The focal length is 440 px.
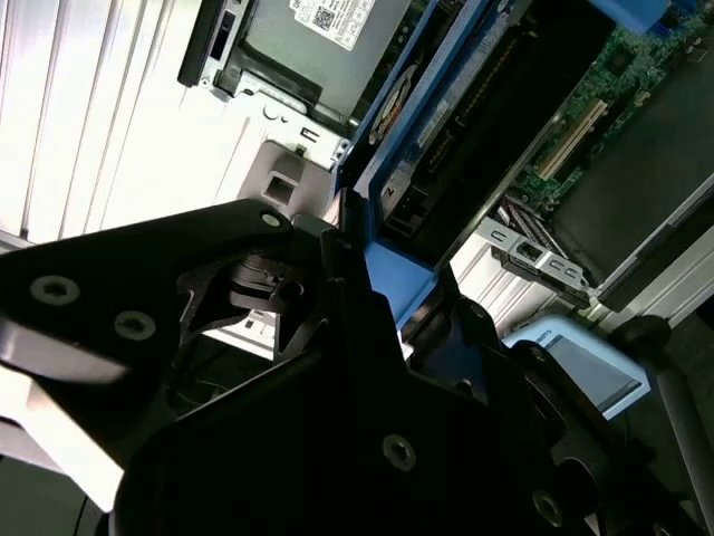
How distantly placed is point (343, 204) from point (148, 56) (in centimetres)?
36.4

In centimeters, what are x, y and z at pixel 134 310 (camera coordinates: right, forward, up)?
(-3.5, 7.0, -0.7)

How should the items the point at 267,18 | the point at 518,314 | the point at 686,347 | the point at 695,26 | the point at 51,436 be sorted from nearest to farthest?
the point at 51,436, the point at 267,18, the point at 695,26, the point at 518,314, the point at 686,347

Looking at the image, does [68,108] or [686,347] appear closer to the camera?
[68,108]

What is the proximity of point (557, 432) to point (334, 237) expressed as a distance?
76 millimetres

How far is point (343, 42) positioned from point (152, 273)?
227 millimetres

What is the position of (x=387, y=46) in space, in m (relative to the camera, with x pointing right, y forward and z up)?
(0.019, 0.263, 0.131)

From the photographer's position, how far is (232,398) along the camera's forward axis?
0.07 meters

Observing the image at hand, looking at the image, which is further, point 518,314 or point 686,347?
point 686,347

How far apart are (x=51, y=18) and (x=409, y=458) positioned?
49.5 cm

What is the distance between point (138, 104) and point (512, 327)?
0.51 metres

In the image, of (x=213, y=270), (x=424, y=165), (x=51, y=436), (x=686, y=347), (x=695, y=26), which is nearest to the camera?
(x=51, y=436)

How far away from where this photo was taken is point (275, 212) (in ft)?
0.37

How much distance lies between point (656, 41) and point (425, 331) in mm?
414

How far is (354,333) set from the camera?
0.09 meters

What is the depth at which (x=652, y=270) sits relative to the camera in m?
0.33

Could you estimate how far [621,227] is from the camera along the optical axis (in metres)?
0.36

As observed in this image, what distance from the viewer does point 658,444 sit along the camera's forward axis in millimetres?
1952

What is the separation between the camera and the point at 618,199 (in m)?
0.38

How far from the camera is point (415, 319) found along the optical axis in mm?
139

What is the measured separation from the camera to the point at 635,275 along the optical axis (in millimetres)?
331

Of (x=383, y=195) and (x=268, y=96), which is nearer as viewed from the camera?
(x=383, y=195)

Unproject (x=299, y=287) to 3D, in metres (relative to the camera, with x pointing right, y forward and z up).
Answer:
(-0.014, 0.112, -0.006)
